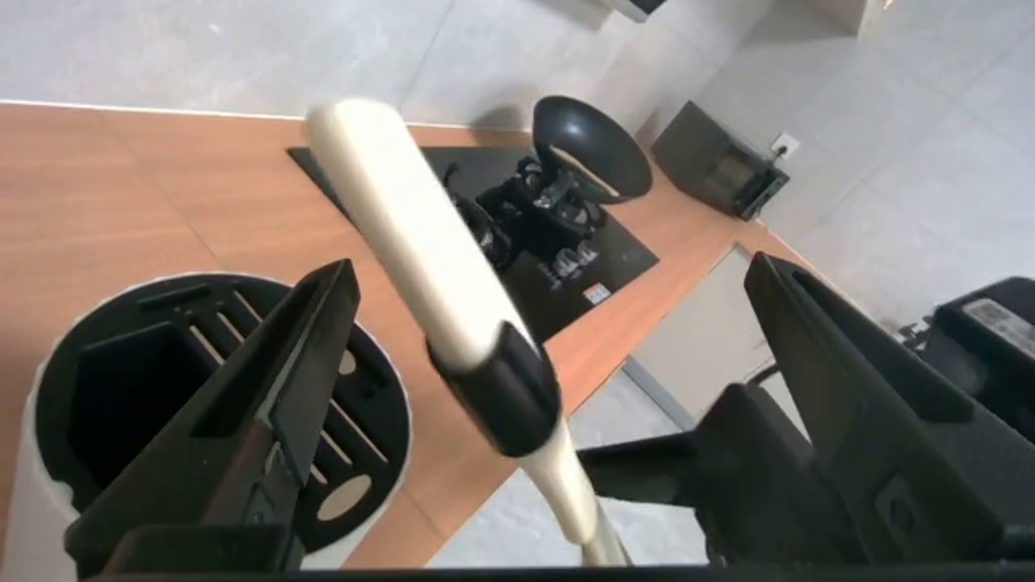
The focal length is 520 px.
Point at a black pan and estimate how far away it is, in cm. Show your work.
Location: (587, 147)
Edges: (534, 115), (646, 192)
Size in pixels = √((646 - 534)² + (192 - 115)²) = 136 px
Actual size ≈ 26.3 cm
Depth = focal length × actual size / size in pixels = 520 × 26.3 / 136 = 100.6 cm
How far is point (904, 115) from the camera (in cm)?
163.5
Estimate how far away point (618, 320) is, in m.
0.852
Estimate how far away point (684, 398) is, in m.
2.099
